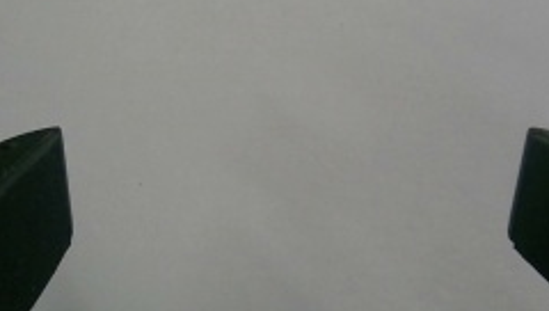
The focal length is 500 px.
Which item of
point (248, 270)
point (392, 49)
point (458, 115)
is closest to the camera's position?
point (248, 270)

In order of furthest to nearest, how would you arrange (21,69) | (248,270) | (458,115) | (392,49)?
(21,69) > (392,49) > (458,115) > (248,270)

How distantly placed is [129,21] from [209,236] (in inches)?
5.71

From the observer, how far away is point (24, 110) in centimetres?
26.9

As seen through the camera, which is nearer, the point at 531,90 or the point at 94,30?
the point at 531,90

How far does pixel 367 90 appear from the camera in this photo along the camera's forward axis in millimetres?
250

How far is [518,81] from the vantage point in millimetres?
242

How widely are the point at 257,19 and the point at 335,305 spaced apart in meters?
0.16

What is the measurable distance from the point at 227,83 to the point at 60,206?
0.593 feet

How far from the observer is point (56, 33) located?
293mm

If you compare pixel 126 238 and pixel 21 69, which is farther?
pixel 21 69

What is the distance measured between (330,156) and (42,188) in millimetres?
168

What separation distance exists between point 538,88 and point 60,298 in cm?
24.0

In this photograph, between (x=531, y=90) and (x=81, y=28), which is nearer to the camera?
(x=531, y=90)

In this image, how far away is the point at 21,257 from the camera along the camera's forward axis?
0.07m

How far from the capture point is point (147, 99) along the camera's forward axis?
10.35 inches

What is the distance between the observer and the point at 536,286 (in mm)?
201

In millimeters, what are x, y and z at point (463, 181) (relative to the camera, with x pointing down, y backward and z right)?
(11, -223, 82)

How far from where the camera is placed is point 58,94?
0.27m

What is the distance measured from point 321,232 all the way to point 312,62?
0.300ft

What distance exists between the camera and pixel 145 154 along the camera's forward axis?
0.25 metres

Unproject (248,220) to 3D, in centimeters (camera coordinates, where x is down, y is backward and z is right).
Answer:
(2.9, -22.7, -1.2)

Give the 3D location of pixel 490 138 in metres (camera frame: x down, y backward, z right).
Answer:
(-0.008, -0.231, 0.097)
